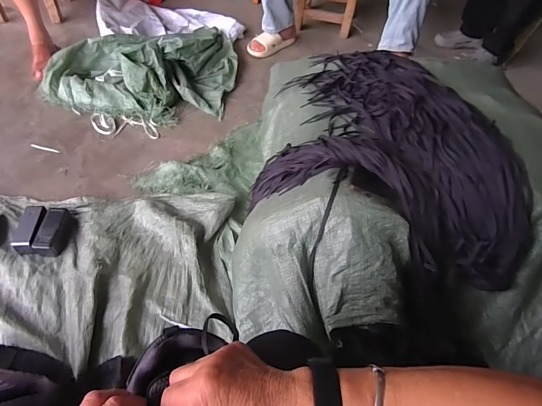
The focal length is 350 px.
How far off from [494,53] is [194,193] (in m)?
1.697

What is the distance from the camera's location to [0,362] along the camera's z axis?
0.730 metres

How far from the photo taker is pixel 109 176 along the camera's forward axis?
111.5 cm

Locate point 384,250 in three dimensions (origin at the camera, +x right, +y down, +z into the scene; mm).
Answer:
(207, 88, 649)

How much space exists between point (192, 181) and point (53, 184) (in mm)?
448

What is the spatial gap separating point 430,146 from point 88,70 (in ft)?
4.552

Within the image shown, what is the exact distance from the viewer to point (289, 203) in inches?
27.77

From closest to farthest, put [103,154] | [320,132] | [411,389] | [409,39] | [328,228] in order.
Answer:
[411,389], [328,228], [320,132], [103,154], [409,39]

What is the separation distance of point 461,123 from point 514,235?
265mm

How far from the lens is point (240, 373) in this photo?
0.293 meters

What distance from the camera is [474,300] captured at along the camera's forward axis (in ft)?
2.782

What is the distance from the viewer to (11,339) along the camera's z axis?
2.493 ft

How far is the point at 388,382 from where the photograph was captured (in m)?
0.288

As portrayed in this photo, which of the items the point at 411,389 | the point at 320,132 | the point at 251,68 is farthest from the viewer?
the point at 251,68

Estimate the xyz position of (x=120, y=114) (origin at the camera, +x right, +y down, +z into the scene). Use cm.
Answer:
(-56.3, -33.0, 127.7)

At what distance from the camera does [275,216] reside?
2.315 feet

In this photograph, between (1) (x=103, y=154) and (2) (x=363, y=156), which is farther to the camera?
(1) (x=103, y=154)

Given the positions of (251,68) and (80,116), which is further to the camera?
(251,68)

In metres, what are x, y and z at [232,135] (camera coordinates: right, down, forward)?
(-0.144, -0.253, 1.308)

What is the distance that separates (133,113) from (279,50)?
33.19 inches

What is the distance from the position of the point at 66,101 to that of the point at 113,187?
483 mm

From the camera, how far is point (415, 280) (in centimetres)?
69.6

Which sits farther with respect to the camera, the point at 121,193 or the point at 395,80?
the point at 121,193
